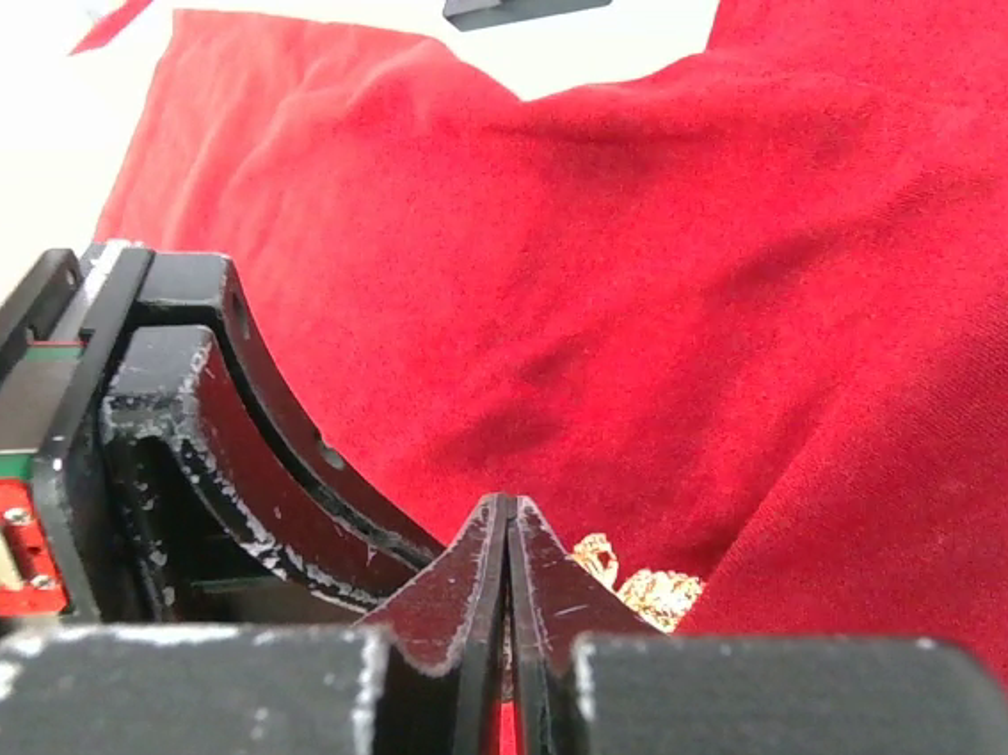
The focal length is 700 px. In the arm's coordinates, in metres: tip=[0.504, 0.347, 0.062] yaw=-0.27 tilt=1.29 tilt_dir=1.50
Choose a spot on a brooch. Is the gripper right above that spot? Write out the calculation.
Brooch: at (646, 583)
Where the gripper would land: (505, 509)
Error right in the image ≈ 0.015 m
Error up in the image ≈ -0.014 m
Image right, in the arm's axes = (cos(yaw), sin(yaw)) = (cos(-0.27), sin(-0.27)) = (0.964, -0.267)
Image up, in the arm's axes = (-sin(yaw), cos(yaw)) = (0.267, 0.964)
Move = error right × image right + error up × image up = 0.015 × (0.964, -0.267) + (-0.014) × (0.267, 0.964) = (0.011, -0.018) m
Target = tip + move = (0.504, 0.347) + (0.011, -0.018) = (0.515, 0.329) m
Distance to move = √(0.011² + (-0.018)²) = 0.021 m
Lined up (within 0.02 m)? 0.021 ≥ 0.02, so no
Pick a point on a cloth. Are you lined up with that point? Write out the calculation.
Cloth: at (646, 231)
Where the gripper would land: (505, 509)
Error right in the image ≈ 0.025 m
Error up in the image ≈ 0.076 m
Image right, in the arm's axes = (cos(yaw), sin(yaw)) = (cos(-0.27), sin(-0.27)) = (0.964, -0.267)
Image up, in the arm's axes = (-sin(yaw), cos(yaw)) = (0.267, 0.964)
Move = error right × image right + error up × image up = 0.025 × (0.964, -0.267) + 0.076 × (0.267, 0.964) = (0.044, 0.067) m
Target = tip + move = (0.504, 0.347) + (0.044, 0.067) = (0.548, 0.414) m
Distance to move = √(0.044² + 0.067²) = 0.080 m
Lined up (within 0.02 m)? 0.080 ≥ 0.02, so no
